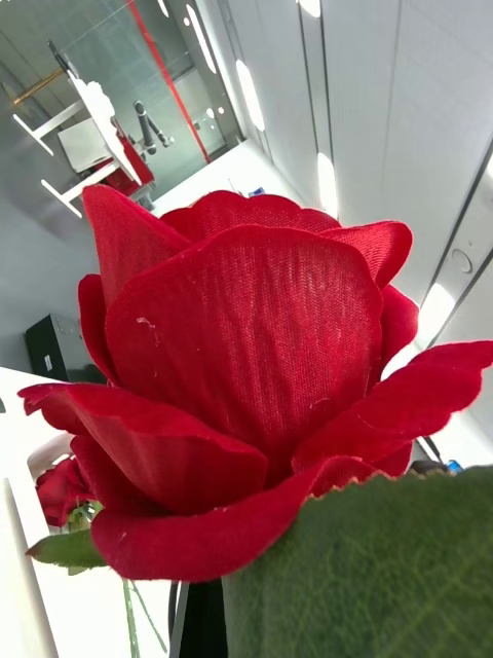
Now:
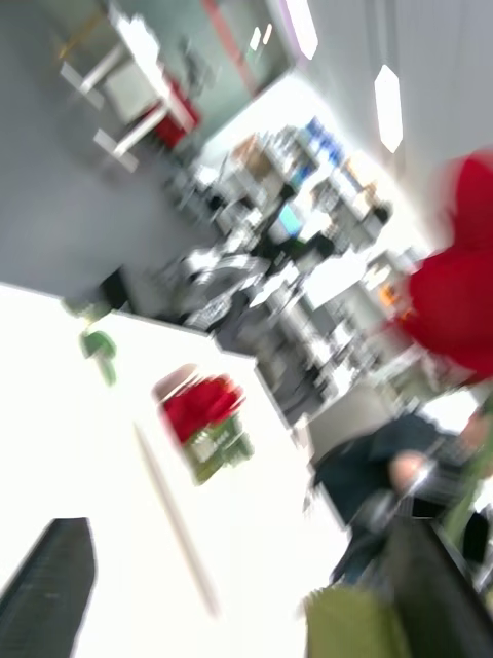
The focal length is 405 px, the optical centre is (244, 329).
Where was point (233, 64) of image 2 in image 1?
[189, 131]
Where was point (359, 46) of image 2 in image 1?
[304, 127]
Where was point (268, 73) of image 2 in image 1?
[222, 141]
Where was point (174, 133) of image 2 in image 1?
[126, 186]
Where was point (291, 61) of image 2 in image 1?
[244, 132]
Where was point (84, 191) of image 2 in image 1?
[23, 235]
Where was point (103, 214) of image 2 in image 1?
[40, 259]
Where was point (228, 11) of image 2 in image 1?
[186, 84]
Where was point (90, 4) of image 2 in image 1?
[52, 62]
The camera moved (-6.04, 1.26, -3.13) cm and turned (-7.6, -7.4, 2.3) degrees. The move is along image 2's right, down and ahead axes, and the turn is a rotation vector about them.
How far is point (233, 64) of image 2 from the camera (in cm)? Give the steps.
In image 1: (189, 131)
Lens distortion: small
Without the rotation = (189, 131) rotated by (7.6, 7.4, -2.3) degrees = (230, 64)
Shift in x = 230 - 233 = -3 px, too small to triangulate
Depth ≈ 577.2 cm
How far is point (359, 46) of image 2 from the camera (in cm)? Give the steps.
In image 1: (304, 127)
Lens distortion: small
Without the rotation = (304, 127) rotated by (7.6, 7.4, -2.3) degrees = (356, 44)
Shift in x = 356 - 359 = -3 px, too small to triangulate
Depth ≈ 447.7 cm
